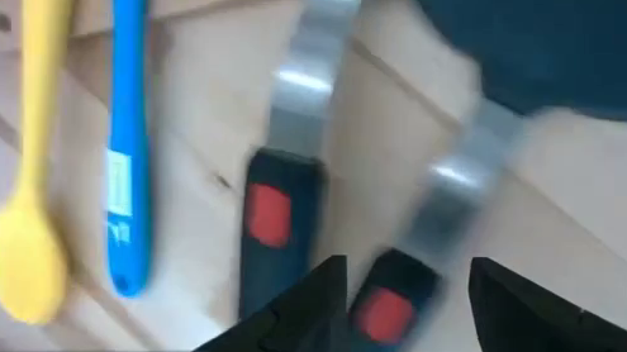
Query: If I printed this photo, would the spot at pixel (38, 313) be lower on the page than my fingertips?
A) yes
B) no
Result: A
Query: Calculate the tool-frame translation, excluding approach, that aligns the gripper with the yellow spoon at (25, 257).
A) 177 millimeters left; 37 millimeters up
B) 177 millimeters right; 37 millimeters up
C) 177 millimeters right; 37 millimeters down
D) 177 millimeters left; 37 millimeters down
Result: D
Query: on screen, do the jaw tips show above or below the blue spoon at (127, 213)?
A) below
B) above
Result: A
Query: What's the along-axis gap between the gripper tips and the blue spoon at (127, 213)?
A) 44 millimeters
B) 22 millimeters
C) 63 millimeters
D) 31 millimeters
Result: C
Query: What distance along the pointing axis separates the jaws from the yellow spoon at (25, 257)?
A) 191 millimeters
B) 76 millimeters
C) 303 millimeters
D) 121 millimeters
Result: B
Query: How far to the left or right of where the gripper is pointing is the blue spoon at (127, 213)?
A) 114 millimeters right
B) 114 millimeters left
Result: B
